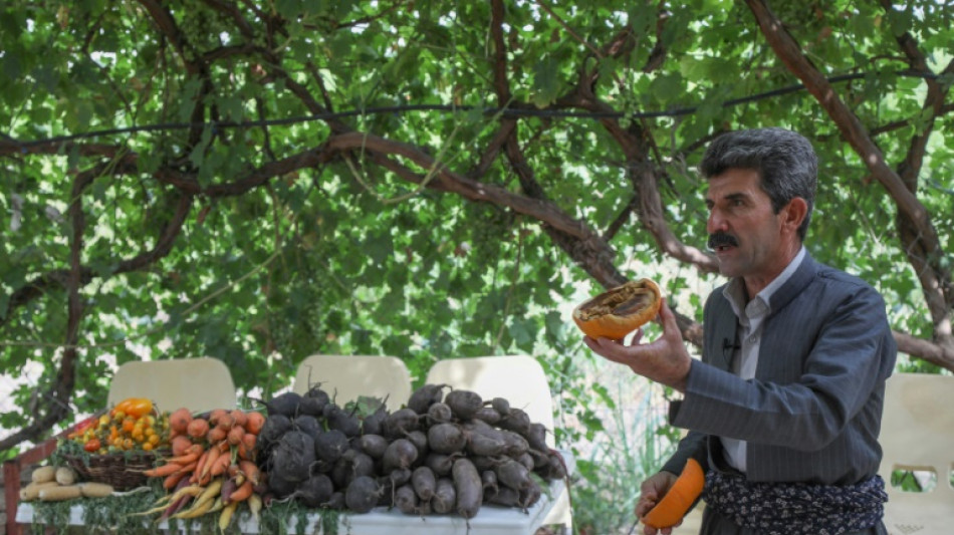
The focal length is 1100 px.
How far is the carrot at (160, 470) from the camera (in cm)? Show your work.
Endpoints: (147, 476), (180, 465)
Physical span ≈ 8.7 cm
Span in pixels = √((180 − 147)² + (476 − 465)²) = 35 px
Depth = focal length × physical span ÷ span in pixels = 1100 × 8.7 ÷ 35 = 273.4 cm
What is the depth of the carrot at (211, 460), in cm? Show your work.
Endpoints: (218, 444), (199, 480)
Physical span ≈ 9.7 cm
Span in pixels = √((218 − 199)² + (480 − 444)²) = 41 px
Depth = focal length × physical span ÷ span in pixels = 1100 × 9.7 ÷ 41 = 260.2 cm
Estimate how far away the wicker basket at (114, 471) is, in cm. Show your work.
Endpoints: (61, 457), (155, 458)
Physical span ≈ 23.7 cm
Span in pixels = √((155 − 61)² + (458 − 457)²) = 94 px
Depth = focal length × physical span ÷ span in pixels = 1100 × 23.7 ÷ 94 = 277.3 cm
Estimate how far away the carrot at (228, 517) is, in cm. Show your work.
Endpoints: (233, 502), (221, 532)
Physical span ≈ 7.6 cm
Span in pixels = √((233 − 221)² + (532 − 502)²) = 32 px
Depth = focal length × physical span ÷ span in pixels = 1100 × 7.6 ÷ 32 = 261.2 cm
